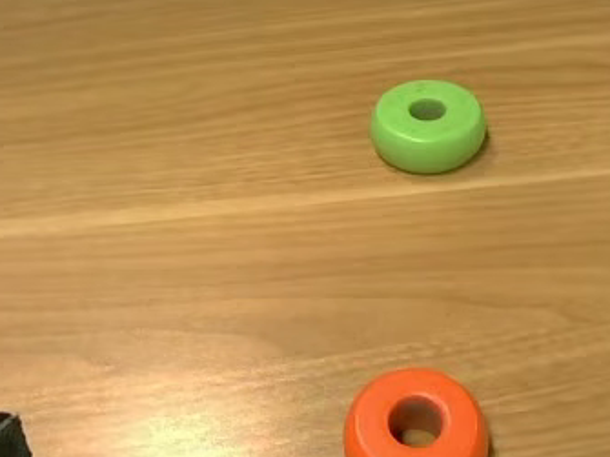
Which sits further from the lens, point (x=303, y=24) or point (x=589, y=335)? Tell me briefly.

That's point (x=303, y=24).

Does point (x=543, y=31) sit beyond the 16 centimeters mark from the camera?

Yes

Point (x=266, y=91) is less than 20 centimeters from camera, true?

No

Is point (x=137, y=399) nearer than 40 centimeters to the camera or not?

Yes

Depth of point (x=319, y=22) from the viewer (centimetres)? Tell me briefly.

It's 42.3 centimeters away.

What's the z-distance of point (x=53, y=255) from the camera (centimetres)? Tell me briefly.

Looks like 30.4 centimeters.

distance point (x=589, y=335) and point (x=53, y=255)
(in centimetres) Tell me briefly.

It comes to 21.4 centimeters.

